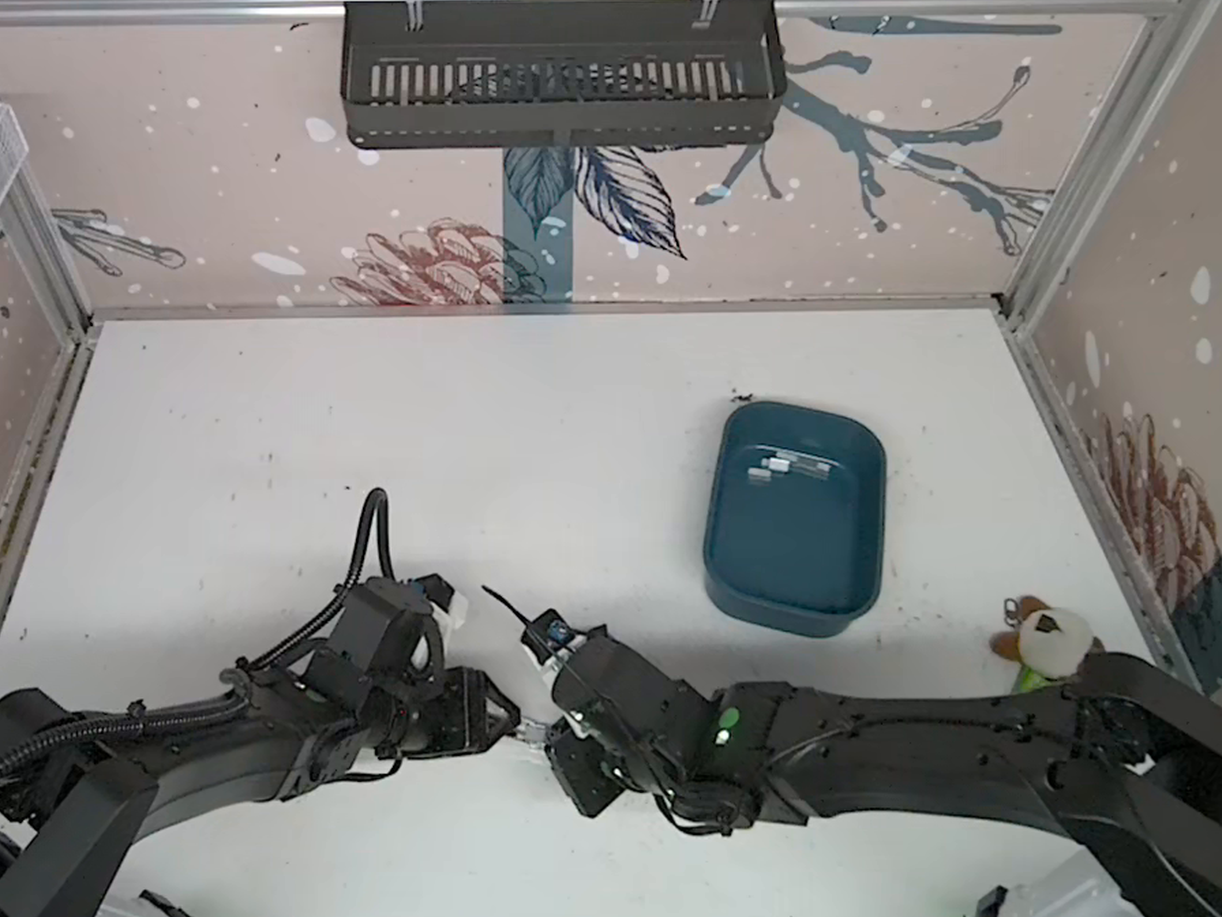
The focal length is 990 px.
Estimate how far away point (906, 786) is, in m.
0.53
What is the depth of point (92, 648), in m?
0.96
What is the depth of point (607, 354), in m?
1.20
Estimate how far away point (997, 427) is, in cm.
111.4
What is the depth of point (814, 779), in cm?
57.3
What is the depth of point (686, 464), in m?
1.08
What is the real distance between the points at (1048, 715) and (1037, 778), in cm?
3.4
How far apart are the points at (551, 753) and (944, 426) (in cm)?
63.3
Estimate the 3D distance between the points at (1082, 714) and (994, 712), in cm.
4.2
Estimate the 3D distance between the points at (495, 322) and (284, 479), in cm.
34.3
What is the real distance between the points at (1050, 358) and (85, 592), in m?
1.16
